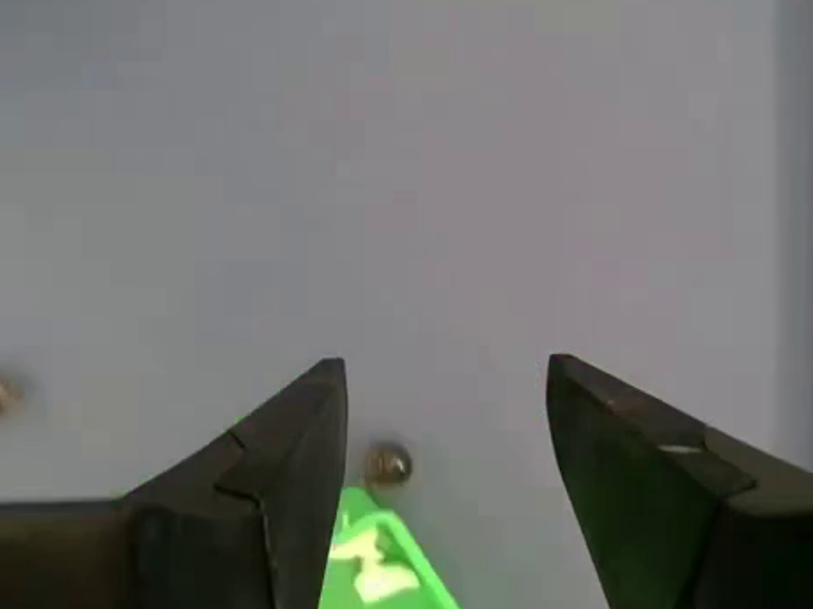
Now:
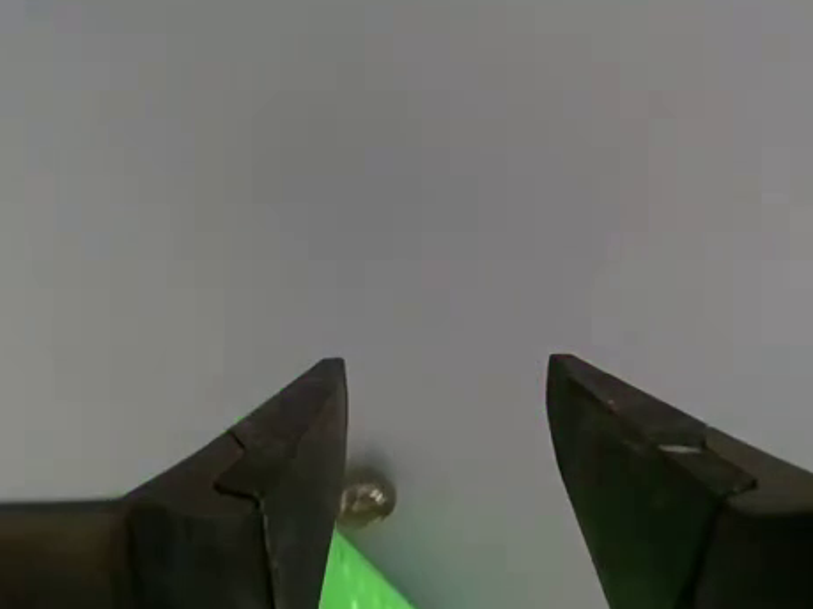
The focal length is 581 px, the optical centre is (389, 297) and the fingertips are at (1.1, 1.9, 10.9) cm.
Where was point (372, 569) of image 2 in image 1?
[394, 518]
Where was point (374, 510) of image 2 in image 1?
[396, 473]
